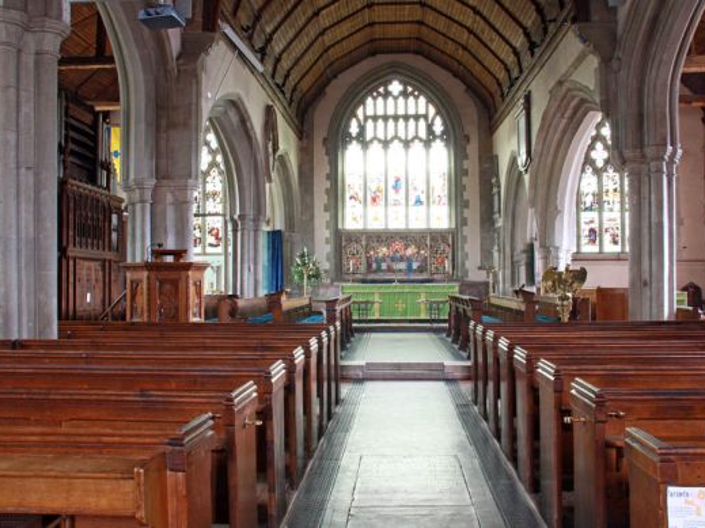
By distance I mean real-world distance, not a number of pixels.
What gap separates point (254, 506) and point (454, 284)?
528 inches

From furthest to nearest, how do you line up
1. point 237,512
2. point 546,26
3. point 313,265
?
1. point 313,265
2. point 546,26
3. point 237,512

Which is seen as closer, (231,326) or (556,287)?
(231,326)

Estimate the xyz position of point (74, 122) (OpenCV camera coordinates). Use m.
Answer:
(-4.25, -2.16, 11.02)

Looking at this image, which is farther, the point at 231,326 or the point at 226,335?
the point at 231,326

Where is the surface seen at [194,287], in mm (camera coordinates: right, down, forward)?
(-1550, 227, 7083)

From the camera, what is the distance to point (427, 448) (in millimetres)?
4320

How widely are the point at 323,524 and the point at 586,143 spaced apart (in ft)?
35.8

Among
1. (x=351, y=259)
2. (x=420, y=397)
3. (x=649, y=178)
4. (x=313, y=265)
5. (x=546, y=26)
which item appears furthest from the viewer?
(x=351, y=259)

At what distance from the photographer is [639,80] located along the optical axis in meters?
8.22

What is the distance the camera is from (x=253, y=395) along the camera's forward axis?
7.98 feet

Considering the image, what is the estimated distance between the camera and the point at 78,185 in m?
10.3

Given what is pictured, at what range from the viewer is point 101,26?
10.9 m

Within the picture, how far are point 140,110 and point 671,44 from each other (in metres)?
6.13

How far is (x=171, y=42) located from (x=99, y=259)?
3.72 meters

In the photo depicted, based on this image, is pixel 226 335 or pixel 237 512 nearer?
pixel 237 512

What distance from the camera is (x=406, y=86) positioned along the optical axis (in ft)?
59.3

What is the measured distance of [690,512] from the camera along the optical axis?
1.47 metres

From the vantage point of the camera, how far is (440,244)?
58.3 ft

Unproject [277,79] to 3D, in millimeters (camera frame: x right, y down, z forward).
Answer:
(-1482, -3669, 14259)

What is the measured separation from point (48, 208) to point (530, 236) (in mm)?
10711

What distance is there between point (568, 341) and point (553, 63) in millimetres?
8334

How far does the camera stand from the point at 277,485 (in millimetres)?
3040
